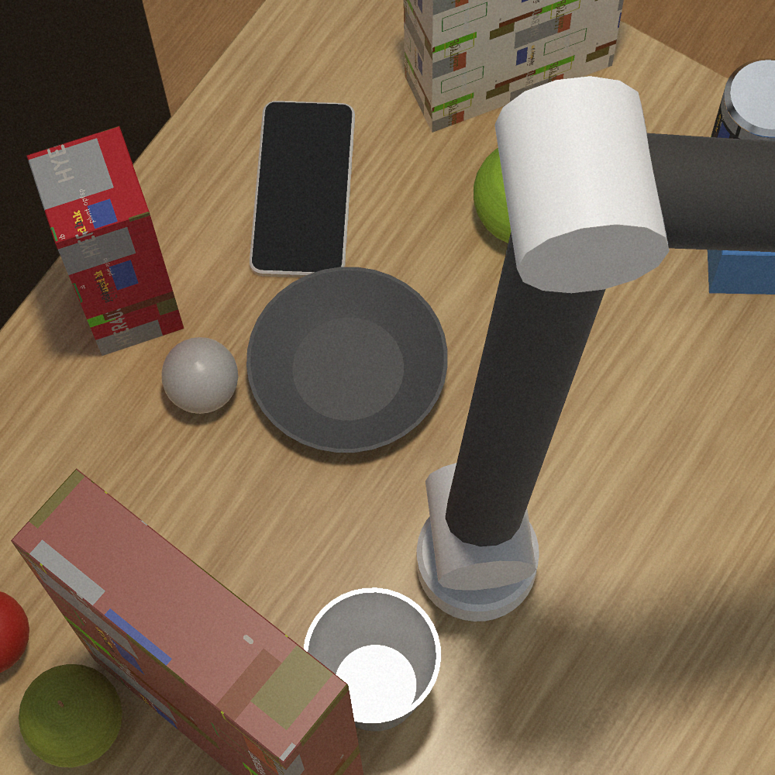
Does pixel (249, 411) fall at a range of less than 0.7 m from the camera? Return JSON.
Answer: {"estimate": false}
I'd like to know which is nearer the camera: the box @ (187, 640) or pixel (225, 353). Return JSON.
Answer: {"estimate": "box @ (187, 640)"}
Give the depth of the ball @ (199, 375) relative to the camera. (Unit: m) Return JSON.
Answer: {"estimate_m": 1.36}
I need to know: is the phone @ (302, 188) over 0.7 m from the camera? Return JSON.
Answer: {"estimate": true}
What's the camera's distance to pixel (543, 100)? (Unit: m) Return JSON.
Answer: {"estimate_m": 0.80}
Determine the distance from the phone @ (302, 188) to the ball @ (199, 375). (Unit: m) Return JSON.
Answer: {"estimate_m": 0.20}
